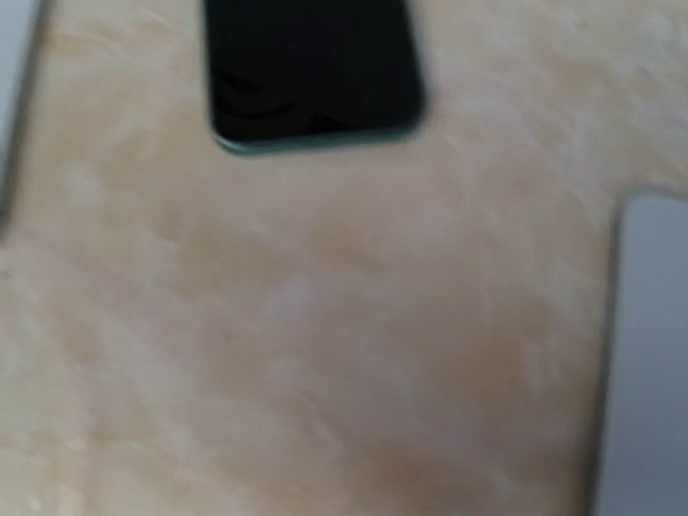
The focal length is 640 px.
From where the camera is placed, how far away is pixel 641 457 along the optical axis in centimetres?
18.0

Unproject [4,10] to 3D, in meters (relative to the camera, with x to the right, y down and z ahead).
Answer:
(-0.127, -0.094, 0.215)

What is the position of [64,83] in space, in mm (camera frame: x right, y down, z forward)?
(-97, -61, 208)

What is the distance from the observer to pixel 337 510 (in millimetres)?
178

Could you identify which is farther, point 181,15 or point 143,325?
point 181,15

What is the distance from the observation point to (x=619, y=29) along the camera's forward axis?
0.227 meters

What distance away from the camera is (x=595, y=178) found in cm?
21.0

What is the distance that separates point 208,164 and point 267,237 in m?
0.031

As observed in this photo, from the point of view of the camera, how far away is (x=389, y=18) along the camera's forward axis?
0.693 feet

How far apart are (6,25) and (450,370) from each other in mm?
199

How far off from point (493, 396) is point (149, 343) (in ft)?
0.345

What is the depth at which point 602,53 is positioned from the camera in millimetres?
224

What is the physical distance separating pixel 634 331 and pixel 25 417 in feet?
0.625

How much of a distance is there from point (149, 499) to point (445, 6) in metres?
0.194

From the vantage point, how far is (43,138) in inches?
7.96

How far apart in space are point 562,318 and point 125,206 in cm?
14.3

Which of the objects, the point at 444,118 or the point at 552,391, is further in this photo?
the point at 444,118

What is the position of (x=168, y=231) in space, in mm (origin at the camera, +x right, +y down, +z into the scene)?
(-55, -9, 196)

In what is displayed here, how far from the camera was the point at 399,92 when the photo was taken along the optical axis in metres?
0.204

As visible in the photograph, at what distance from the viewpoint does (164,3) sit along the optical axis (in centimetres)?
21.8
